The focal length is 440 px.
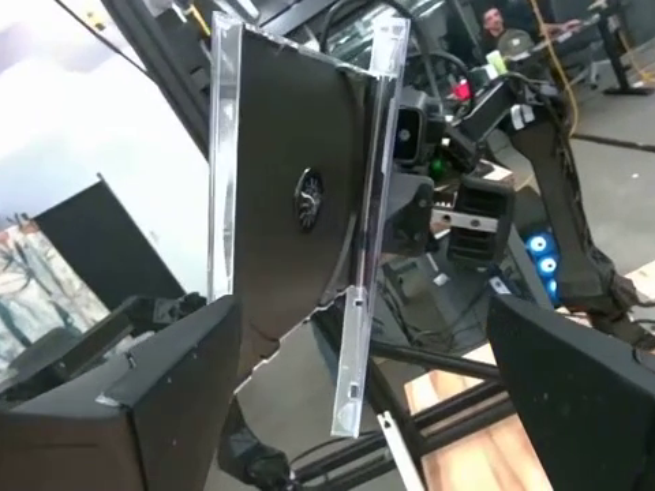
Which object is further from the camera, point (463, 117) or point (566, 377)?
point (463, 117)

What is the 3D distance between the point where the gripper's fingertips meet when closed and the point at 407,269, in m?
2.942

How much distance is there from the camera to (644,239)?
219.0cm

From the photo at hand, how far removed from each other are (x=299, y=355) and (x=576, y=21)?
379.0cm

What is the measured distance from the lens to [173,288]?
318.5 centimetres

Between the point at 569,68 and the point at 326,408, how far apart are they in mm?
4104

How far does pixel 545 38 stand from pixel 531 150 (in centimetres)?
398.6

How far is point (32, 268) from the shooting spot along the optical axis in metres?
2.588

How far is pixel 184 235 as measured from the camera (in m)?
3.662

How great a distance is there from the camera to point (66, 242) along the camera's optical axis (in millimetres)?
2871

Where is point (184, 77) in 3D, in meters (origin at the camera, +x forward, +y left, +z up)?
(0.549, 0.176, 0.208)

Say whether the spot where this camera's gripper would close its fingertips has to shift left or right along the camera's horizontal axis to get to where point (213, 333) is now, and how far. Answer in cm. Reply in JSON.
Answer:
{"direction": "left", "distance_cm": 3.4}

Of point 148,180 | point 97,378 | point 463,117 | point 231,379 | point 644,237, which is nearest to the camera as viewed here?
point 97,378

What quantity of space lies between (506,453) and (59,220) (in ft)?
9.921

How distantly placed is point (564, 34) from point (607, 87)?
0.977 meters

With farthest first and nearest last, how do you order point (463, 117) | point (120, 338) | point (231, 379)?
point (120, 338)
point (463, 117)
point (231, 379)

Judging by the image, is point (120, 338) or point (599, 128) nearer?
point (120, 338)

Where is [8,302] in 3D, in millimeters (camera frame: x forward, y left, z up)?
(2392, 1710, -304)

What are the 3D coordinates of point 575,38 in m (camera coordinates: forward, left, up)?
(3.927, -2.231, 1.862)

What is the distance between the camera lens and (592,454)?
0.072m

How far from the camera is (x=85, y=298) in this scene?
9.339 ft

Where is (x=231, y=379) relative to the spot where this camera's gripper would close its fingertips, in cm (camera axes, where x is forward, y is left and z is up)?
(-1.2, 3.3, -1.2)

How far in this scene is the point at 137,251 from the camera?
308.9 centimetres

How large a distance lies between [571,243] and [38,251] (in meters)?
2.917

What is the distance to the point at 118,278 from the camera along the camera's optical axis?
299.8cm

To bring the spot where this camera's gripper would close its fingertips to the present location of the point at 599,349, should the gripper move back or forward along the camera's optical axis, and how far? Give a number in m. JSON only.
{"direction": "back", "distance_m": 0.035}

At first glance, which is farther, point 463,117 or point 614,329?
point 614,329
